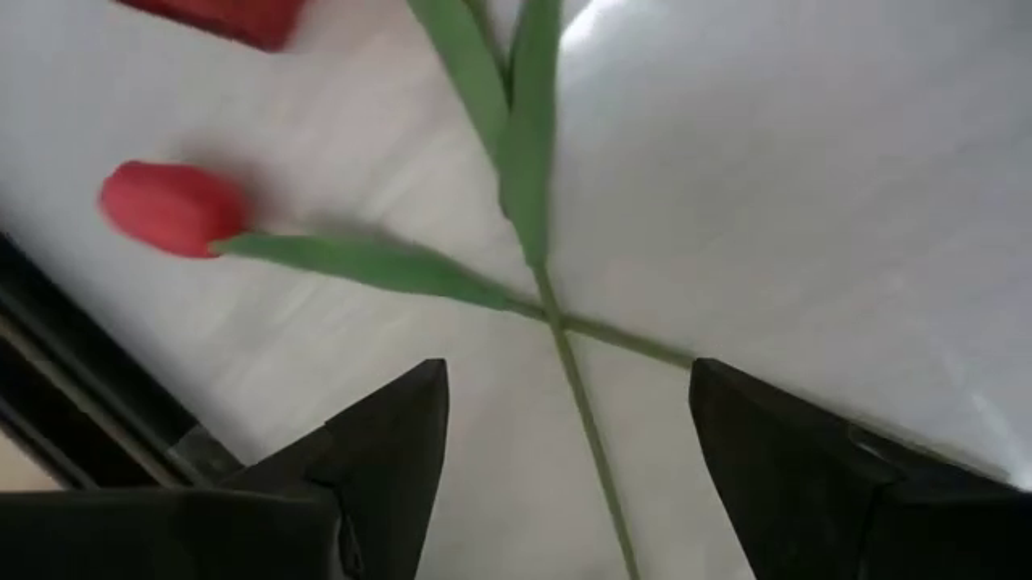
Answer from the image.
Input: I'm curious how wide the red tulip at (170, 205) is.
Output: 3.1 cm
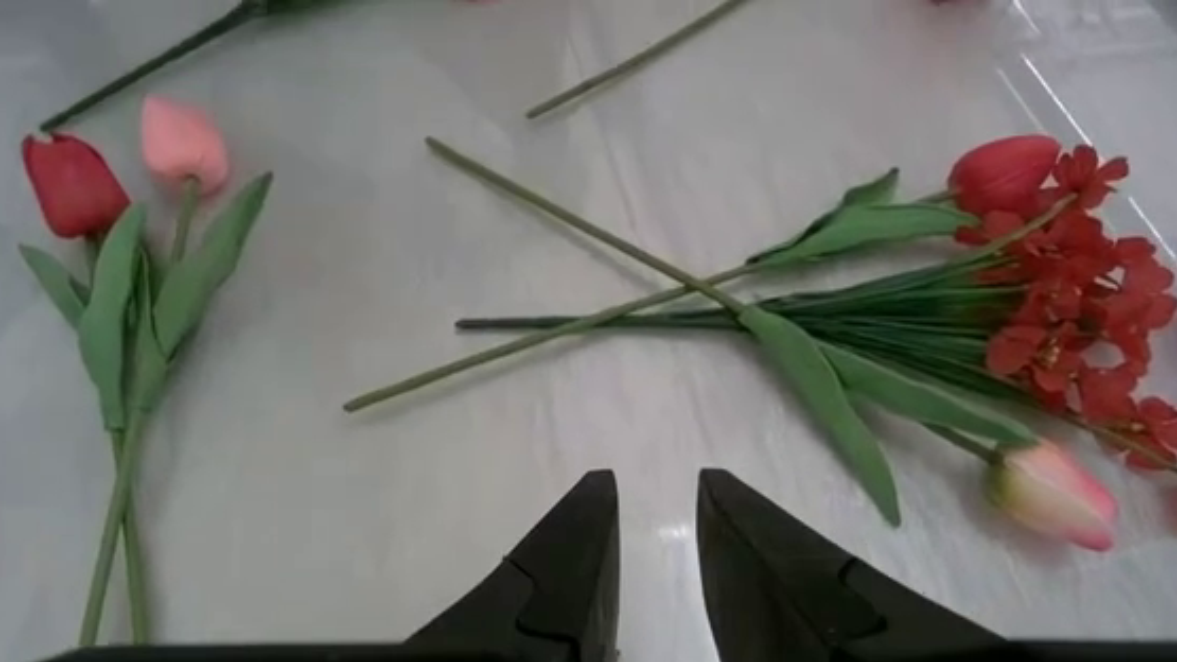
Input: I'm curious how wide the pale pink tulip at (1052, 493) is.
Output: 2.8 cm
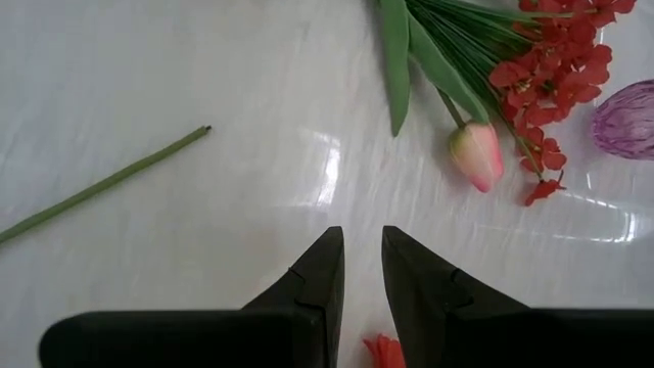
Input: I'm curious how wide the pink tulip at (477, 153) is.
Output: 2.9 cm
